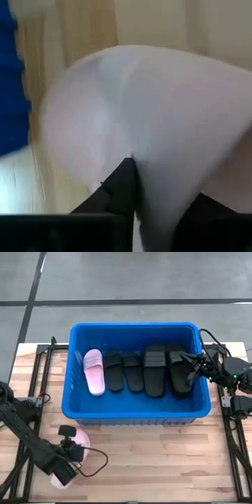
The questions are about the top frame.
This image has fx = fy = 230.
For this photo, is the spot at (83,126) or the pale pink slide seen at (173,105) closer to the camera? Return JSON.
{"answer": "pale pink slide seen at (173,105)"}
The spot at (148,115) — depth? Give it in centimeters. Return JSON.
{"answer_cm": 10.3}
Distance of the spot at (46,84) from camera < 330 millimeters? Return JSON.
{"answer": true}
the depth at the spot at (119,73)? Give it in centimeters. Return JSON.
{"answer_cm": 13.8}
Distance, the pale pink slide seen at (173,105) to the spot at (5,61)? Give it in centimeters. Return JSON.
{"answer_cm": 13.5}
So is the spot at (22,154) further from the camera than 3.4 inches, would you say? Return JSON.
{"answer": true}
